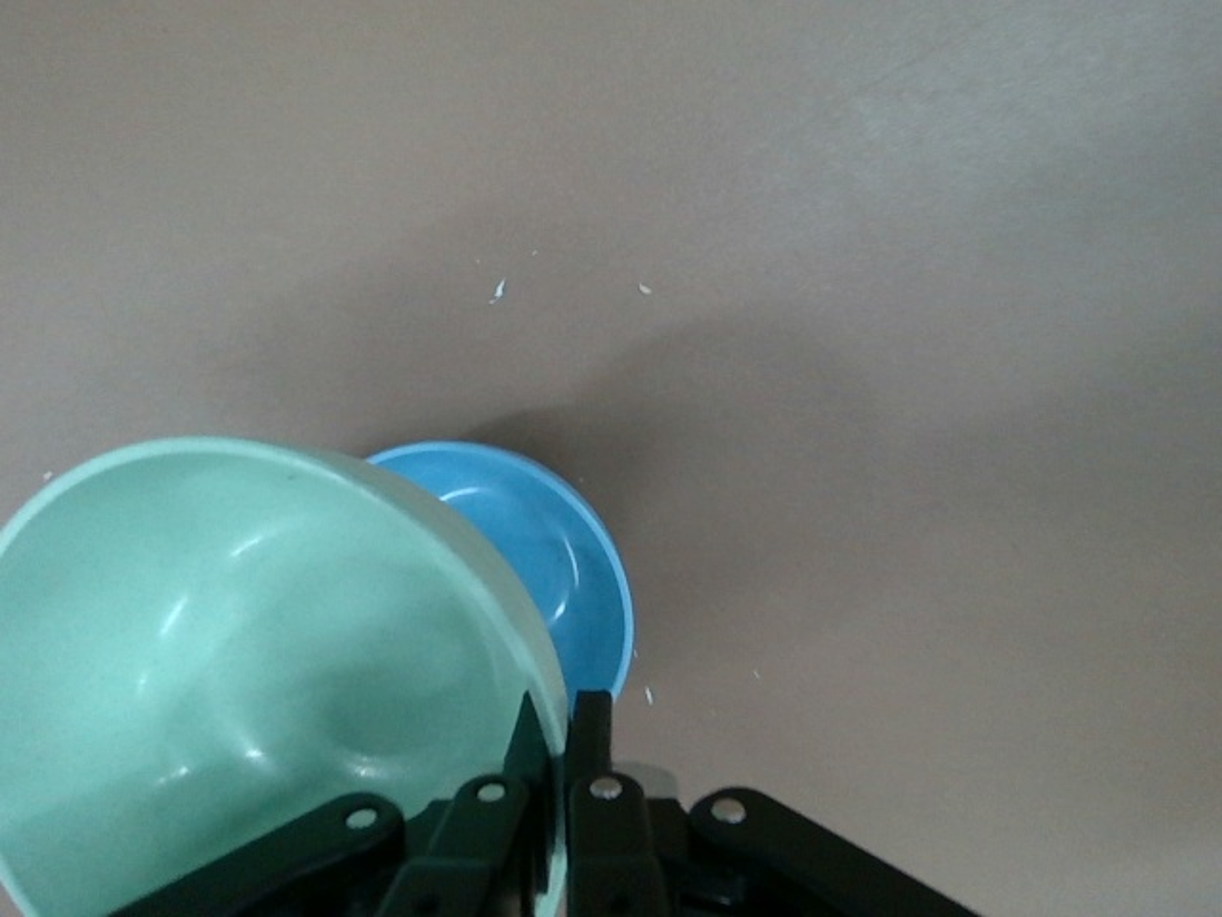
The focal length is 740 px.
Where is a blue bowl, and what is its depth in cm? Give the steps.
Position in the image: (537, 520)
Edge pixels: (445, 442), (629, 661)
Span in the image = √((629 - 445)² + (661 - 442)²) = 286 px
True span ≈ 10.4 cm
Depth = focal length · true span / span in the image = 740 · 10.4 / 286 = 26.9 cm
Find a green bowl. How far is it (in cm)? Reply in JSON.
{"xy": [252, 631], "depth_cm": 18.6}
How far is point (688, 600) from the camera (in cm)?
31.9
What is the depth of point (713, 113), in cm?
27.7
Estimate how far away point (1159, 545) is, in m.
0.29
